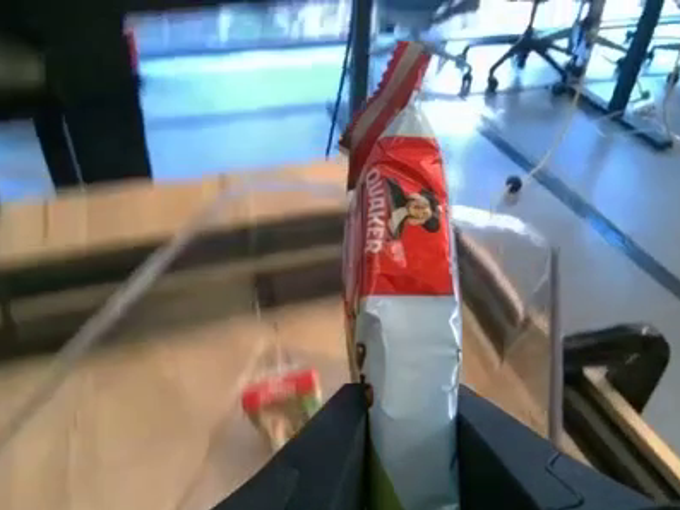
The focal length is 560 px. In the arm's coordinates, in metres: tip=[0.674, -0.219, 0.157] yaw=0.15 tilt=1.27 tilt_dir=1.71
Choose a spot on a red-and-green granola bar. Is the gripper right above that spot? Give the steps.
Red-and-green granola bar: at (406, 326)
Spot straight below the gripper: (402, 403)
Error right in the picture ≈ -0.001 m
Error up in the picture ≈ 0.001 m
Picture right, in the arm's axes = (cos(yaw), sin(yaw)) = (cos(0.15), sin(0.15)) = (0.989, 0.149)
Picture up, in the arm's axes = (-sin(yaw), cos(yaw)) = (-0.149, 0.989)
Move = error right · picture right + error up · picture up = -0.001 · (0.989, 0.149) + 0.001 · (-0.149, 0.989) = (-0.001, 0.001) m
Goal = tip + move = (0.674, -0.219) + (-0.001, 0.001) = (0.673, -0.218) m
Distance to move = √((-0.001)² + 0.001²) = 0.001 m
Lined up (within 0.02 m)? 0.001 < 0.02, so yes
